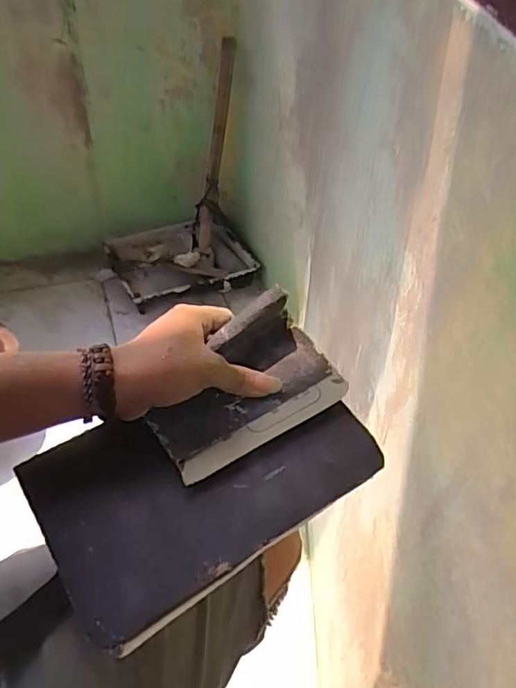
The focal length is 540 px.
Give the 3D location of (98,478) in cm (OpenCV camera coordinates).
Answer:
(-10.7, 8.9, 35.7)

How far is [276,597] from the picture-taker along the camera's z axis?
47.9 cm

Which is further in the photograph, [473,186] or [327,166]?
[327,166]

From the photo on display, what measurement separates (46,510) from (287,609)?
0.648 metres

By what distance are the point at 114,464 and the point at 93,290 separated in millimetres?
1134

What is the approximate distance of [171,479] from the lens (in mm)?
361

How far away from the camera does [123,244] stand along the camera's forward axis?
5.067 feet

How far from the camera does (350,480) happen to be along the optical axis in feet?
1.237

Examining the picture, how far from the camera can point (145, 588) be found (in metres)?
0.318

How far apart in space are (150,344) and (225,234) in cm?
120.3

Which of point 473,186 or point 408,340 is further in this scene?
point 408,340

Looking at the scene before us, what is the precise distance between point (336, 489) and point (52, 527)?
0.187 metres

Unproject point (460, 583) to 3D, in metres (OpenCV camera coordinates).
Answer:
(0.139, 0.164, 0.366)

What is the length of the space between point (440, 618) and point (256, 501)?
0.177 meters

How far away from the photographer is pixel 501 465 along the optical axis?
0.323m

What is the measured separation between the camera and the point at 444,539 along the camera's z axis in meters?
0.391

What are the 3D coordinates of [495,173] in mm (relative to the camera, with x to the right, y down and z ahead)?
(167, -119, 375)

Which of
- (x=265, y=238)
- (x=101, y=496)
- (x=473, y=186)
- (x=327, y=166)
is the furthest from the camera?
(x=265, y=238)

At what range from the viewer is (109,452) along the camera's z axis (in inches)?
14.47

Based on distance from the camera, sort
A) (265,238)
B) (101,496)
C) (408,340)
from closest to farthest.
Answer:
(101,496) < (408,340) < (265,238)

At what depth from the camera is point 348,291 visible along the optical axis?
32.11 inches

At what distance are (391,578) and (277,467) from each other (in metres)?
0.215
